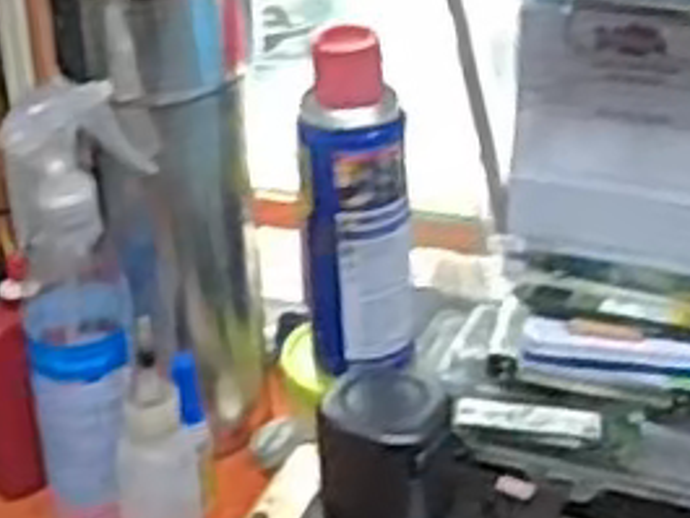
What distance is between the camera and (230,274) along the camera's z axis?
71.1 cm

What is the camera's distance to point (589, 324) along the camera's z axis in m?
0.662

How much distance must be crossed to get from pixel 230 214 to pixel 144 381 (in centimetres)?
9.9

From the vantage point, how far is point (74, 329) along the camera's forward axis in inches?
25.63

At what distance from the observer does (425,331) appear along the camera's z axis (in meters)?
0.738

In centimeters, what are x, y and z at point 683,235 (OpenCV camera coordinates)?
(14.5, -1.1, 64.8)

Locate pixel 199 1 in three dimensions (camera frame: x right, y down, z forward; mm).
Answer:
(-64, -113, 638)

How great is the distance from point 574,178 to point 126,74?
0.202m

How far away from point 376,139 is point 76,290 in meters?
0.149

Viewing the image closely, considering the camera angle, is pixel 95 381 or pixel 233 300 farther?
pixel 233 300

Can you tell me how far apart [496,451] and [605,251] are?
0.331 feet

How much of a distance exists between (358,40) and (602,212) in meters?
0.131

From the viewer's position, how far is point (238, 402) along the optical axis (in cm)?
74.9

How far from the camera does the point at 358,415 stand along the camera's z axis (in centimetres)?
62.8

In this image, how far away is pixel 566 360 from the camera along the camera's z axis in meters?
0.664

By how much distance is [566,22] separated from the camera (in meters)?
0.640

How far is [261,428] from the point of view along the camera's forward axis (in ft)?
2.438

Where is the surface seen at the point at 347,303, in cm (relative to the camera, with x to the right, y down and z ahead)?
(0.1, 2.0, 69.3)

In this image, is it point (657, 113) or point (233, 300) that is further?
point (233, 300)

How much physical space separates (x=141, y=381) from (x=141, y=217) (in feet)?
0.267
